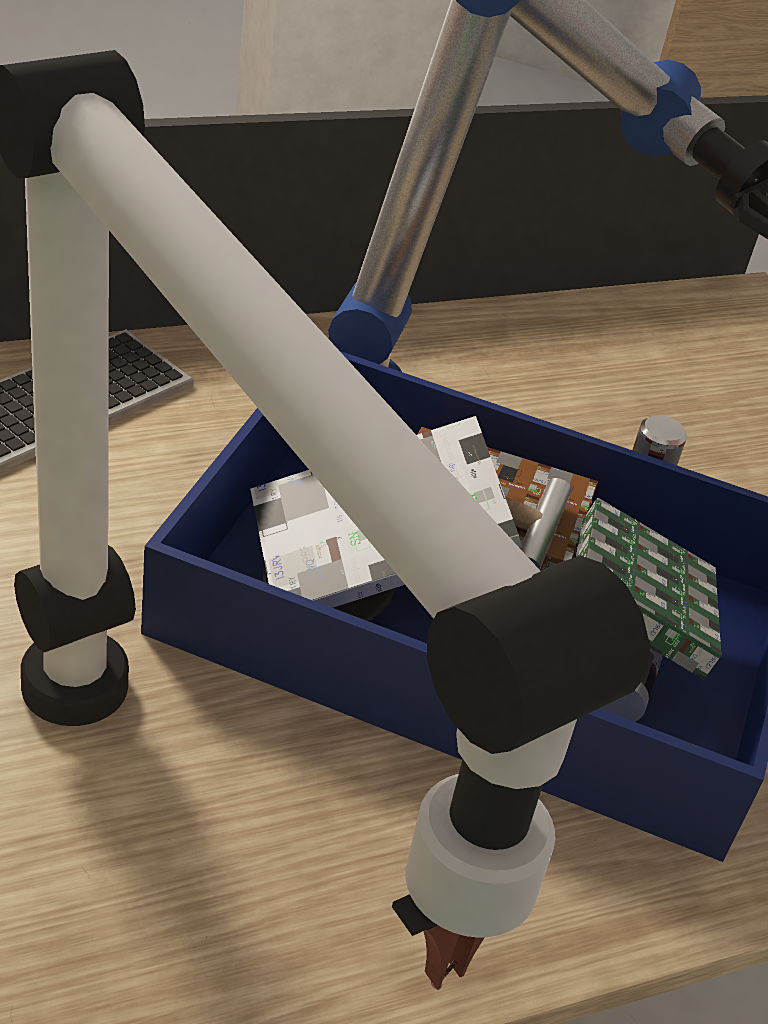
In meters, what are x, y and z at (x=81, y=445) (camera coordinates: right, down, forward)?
(-0.241, -0.053, 1.132)

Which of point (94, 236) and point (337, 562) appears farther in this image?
point (337, 562)

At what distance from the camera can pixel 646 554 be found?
141.2 centimetres

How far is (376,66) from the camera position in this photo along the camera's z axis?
12.272ft

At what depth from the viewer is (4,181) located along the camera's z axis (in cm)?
167.5

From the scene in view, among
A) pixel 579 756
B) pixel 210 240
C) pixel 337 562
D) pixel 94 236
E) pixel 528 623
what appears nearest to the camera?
pixel 528 623

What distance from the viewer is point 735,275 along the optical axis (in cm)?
213.7

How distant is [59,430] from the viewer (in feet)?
3.67

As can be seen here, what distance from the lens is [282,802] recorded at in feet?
4.22

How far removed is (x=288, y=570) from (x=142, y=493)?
0.817ft

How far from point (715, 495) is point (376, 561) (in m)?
0.40

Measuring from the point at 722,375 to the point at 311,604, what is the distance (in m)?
0.85

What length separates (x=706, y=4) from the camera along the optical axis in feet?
14.09

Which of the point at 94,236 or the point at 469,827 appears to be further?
the point at 94,236

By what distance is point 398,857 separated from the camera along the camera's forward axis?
1.26m

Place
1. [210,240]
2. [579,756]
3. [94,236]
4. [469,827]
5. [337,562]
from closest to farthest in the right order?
[469,827] → [210,240] → [94,236] → [579,756] → [337,562]

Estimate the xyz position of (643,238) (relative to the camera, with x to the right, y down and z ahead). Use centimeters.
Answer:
(38.4, -40.5, 209.9)

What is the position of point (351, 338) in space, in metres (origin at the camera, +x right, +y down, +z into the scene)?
(-0.038, -0.205, 1.675)

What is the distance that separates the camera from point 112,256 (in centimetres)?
179.4

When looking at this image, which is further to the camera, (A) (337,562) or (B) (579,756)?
(A) (337,562)

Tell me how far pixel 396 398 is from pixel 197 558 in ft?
1.27

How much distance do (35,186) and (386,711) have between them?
1.978 feet

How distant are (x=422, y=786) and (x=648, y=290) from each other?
1006 millimetres
